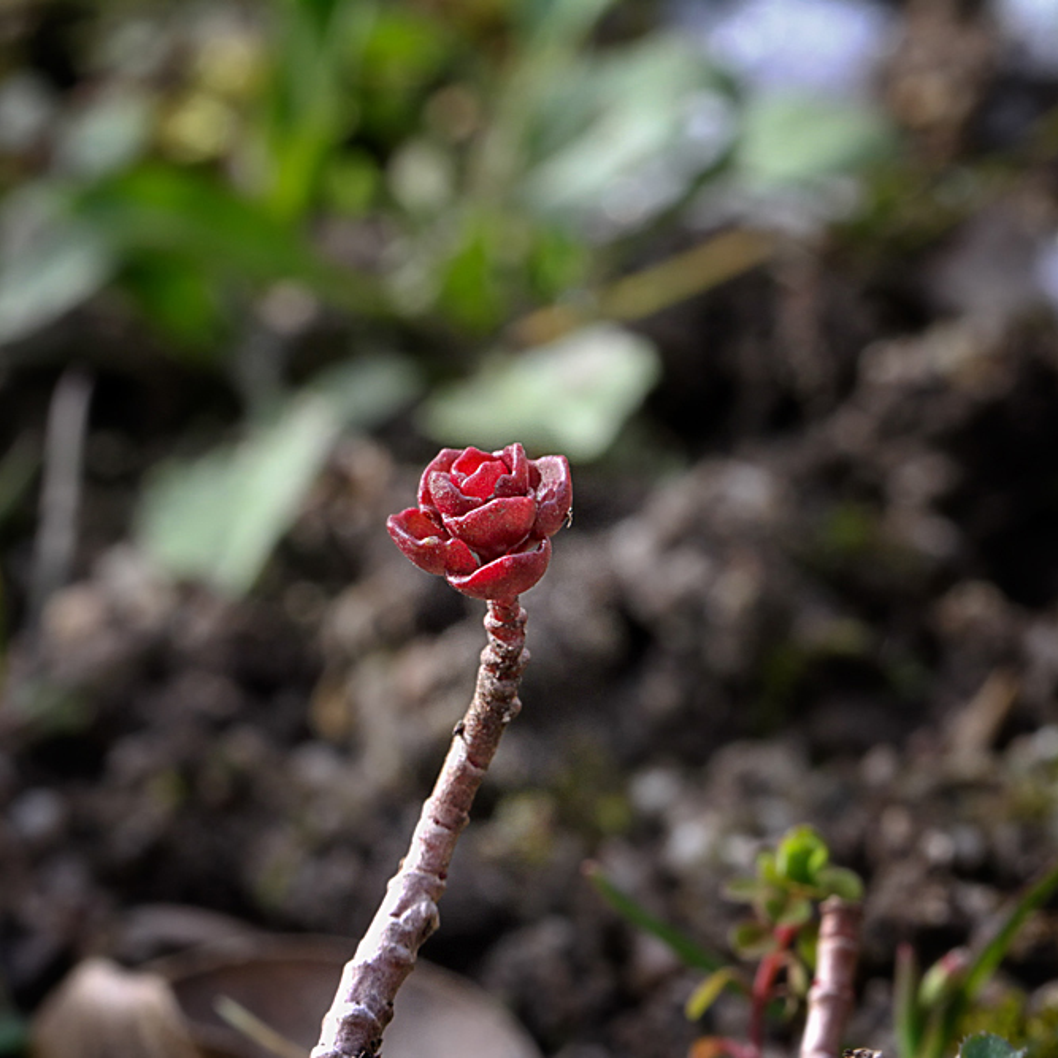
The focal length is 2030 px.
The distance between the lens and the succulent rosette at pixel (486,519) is 13 cm.
